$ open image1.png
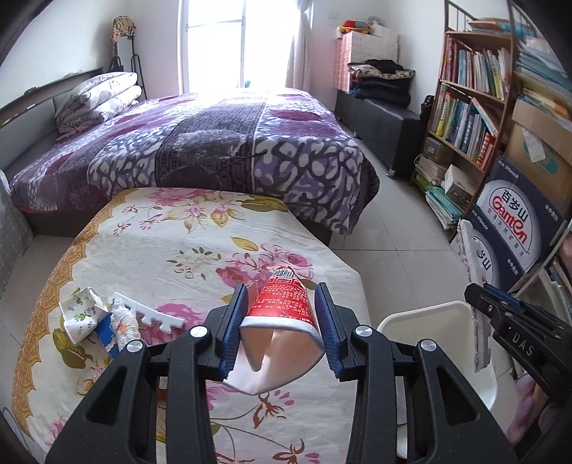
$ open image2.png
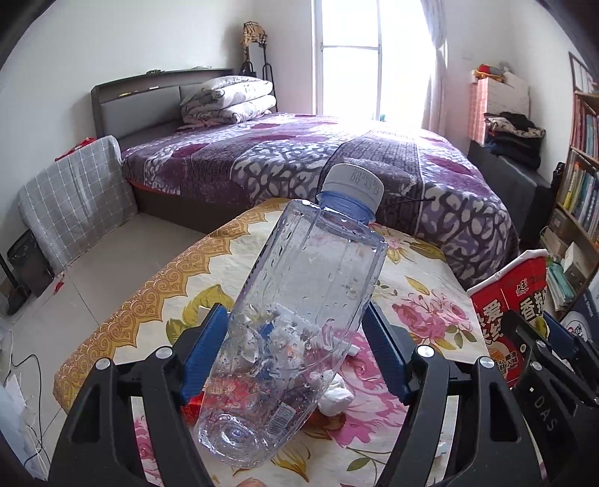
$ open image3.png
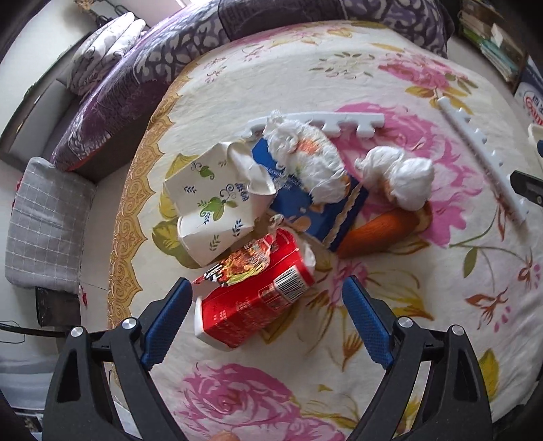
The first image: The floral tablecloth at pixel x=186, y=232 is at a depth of 14.7 inches.
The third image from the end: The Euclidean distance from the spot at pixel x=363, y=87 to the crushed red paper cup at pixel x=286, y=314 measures 73.1 inches.
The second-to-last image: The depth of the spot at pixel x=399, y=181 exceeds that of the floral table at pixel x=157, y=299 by 6.7 inches.
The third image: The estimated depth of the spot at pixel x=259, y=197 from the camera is 5.4 inches.
